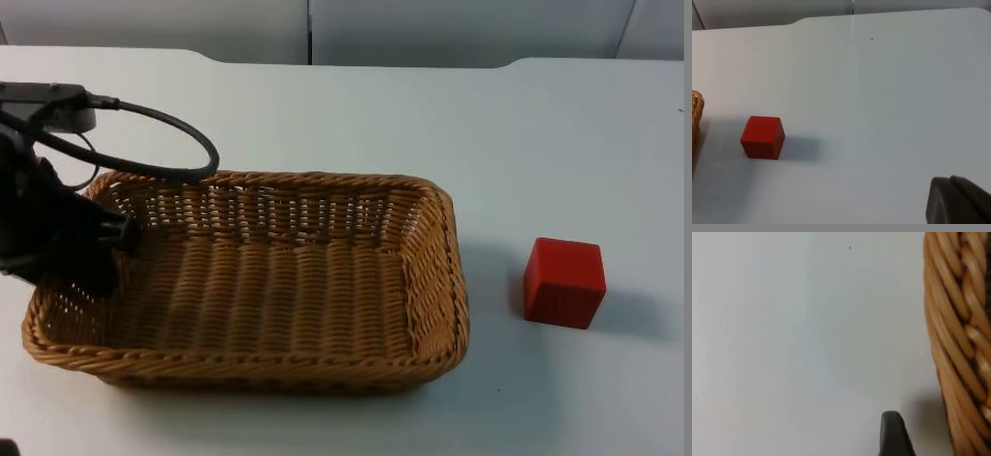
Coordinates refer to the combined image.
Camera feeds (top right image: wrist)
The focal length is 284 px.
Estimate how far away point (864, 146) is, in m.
0.469
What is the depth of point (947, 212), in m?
0.093
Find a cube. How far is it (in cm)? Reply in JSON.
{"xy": [762, 137], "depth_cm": 42.8}
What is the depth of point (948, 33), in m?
0.678
